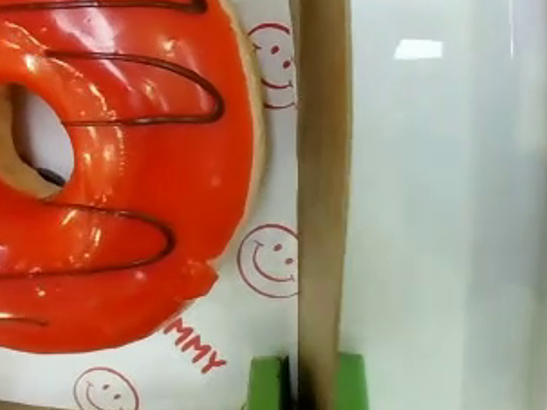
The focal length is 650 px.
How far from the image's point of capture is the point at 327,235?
12.3cm

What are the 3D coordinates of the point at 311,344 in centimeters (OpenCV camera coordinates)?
(0.8, 3.0, 13.8)

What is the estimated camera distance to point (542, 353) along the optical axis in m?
0.137

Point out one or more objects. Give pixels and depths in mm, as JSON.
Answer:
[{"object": "brown cardboard holder", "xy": [318, 123], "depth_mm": 125}]

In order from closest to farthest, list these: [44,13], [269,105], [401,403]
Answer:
[44,13], [269,105], [401,403]

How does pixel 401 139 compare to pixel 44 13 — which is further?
pixel 401 139

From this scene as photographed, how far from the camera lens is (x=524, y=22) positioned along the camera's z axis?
12.5 centimetres

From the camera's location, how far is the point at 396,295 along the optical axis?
0.491ft

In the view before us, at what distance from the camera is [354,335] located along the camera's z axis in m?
0.154

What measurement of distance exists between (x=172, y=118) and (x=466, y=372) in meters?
0.095

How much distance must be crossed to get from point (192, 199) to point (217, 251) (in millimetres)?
12

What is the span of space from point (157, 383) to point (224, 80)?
8.8cm

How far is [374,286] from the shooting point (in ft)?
0.491

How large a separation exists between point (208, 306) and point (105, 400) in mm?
43

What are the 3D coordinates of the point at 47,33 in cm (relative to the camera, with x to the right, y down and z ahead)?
(-4.0, -3.0, 10.8)

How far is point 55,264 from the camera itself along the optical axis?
11.9 cm

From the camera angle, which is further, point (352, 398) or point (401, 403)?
point (401, 403)

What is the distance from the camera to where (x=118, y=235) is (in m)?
0.117
